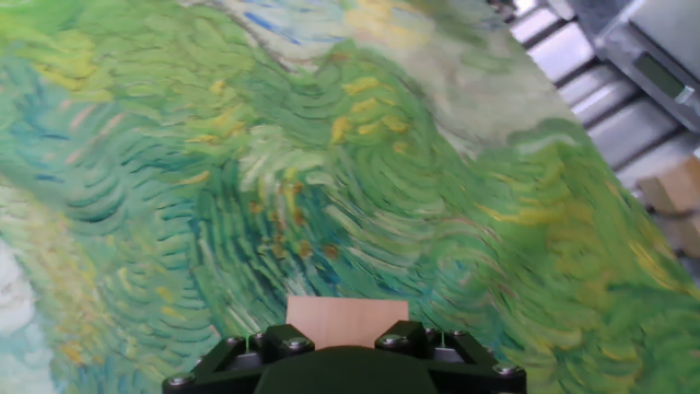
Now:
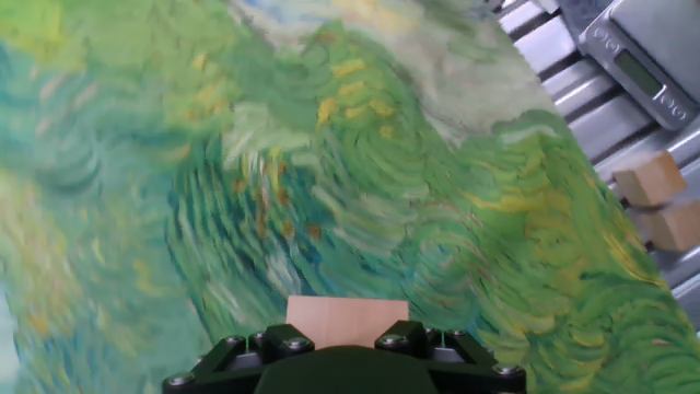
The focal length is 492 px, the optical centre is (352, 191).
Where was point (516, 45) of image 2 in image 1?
[530, 54]
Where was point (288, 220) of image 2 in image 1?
[304, 240]
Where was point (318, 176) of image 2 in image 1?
[333, 195]
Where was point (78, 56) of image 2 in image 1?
[101, 89]
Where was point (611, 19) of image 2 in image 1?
[630, 22]
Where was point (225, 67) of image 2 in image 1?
[242, 91]
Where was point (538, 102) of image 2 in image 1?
[555, 110]
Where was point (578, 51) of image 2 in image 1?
[596, 57]
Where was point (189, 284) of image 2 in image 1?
[212, 305]
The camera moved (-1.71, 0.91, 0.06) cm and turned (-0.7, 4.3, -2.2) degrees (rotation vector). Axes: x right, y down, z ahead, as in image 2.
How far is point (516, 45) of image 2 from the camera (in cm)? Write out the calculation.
Same point in image 1: (530, 54)
Lens distortion: small
With the camera's turn undone = (530, 54) rotated by (0.7, -4.3, 2.2) degrees = (495, 57)
Shift in x = 495 - 516 = -21 px
Pixels from centre = 495 - 352 = 143 px
Depth = (focal length · move right - pixels from centre · move ahead) / shift = (492 · (-1.71) - 143 · 0.06) / (-21) = (-841.32 - 8.58) / (-21) = -849.9 / (-21) = 40.5 cm
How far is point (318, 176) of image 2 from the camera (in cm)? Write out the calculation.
Same point in image 1: (333, 195)
Lens distortion: small
With the camera's turn undone = (333, 195) rotated by (0.7, -4.3, 2.2) degrees = (296, 188)
Shift in x = 296 - 318 = -22 px
Pixels from centre = 296 - 352 = -56 px
Depth = (focal length · move right - pixels from centre · move ahead) / shift = (492 · (-1.71) - (-56) · 0.06) / (-22) = (-841.32 - (-3.36)) / (-22) = -837.96 / (-22) = 38.1 cm
